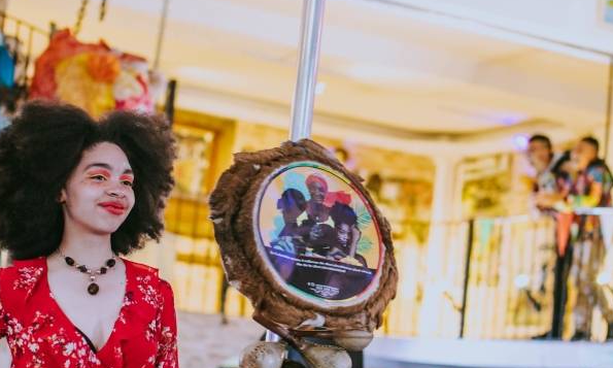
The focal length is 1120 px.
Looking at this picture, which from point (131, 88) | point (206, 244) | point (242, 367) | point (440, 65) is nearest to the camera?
point (242, 367)

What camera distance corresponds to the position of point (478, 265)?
11.6m

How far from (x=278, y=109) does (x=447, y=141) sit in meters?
2.06

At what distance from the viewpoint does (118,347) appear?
2.45m

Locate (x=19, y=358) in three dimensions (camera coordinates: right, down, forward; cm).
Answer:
(-61, 37, 242)

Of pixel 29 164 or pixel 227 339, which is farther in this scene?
pixel 227 339

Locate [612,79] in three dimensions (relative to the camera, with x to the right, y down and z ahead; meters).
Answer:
(2.60, -0.89, 9.46)

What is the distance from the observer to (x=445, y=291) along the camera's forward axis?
445 inches

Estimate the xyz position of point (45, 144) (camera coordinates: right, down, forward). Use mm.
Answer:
(-596, -89, 2613)

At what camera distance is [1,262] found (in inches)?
300

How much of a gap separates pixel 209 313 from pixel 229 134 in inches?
96.6

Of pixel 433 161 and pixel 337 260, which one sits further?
pixel 433 161

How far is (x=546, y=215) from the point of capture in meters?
8.45

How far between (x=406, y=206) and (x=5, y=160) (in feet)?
35.1

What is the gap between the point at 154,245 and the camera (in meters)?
9.61

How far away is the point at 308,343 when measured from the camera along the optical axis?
97.2 inches

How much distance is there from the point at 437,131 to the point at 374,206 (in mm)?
10340

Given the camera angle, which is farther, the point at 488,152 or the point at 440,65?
the point at 488,152

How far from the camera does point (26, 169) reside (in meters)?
2.65

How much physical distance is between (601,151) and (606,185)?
3.09 m

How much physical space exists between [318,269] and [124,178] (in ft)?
1.68

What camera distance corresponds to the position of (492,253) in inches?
475

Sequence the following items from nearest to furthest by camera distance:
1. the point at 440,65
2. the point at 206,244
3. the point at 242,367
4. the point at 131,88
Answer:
the point at 242,367
the point at 131,88
the point at 440,65
the point at 206,244
